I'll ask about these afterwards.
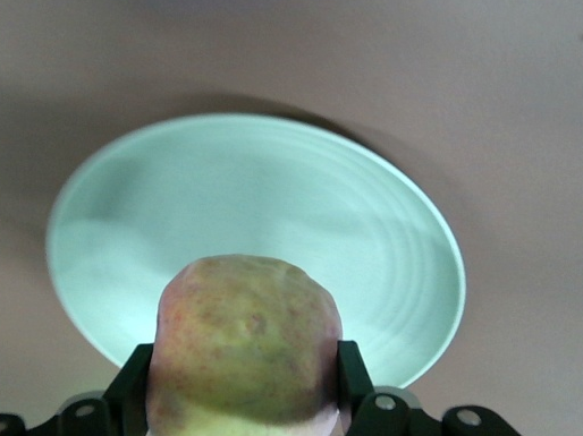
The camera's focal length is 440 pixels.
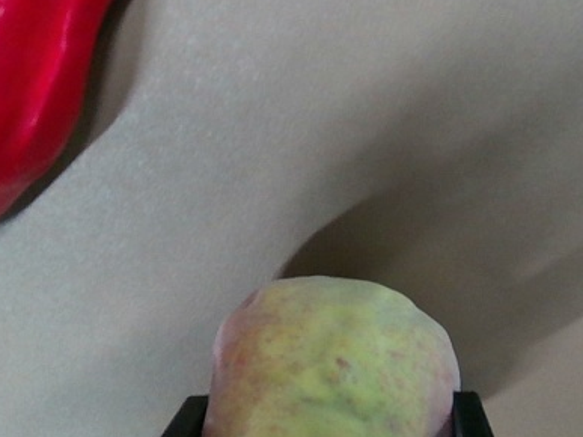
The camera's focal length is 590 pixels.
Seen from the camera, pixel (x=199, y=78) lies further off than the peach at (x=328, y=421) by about 3.0 cm.
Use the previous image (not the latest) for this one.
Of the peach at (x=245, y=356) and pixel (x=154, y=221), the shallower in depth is the peach at (x=245, y=356).
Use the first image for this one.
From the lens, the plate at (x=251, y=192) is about 22.3 cm away.
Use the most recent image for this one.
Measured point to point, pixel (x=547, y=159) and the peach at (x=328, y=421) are 8.7 cm apart.
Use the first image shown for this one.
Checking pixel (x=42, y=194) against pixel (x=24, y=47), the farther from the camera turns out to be pixel (x=42, y=194).
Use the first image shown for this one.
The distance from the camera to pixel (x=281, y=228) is 23.5 cm.
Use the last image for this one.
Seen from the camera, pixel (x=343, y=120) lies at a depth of 15.5 cm.
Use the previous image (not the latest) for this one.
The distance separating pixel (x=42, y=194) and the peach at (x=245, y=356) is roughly 18.2 cm.
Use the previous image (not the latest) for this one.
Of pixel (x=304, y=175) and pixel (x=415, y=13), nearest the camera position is pixel (x=415, y=13).
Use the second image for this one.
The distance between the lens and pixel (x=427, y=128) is 15.1 cm.
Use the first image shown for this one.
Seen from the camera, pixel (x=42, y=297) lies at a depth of 29.6 cm.
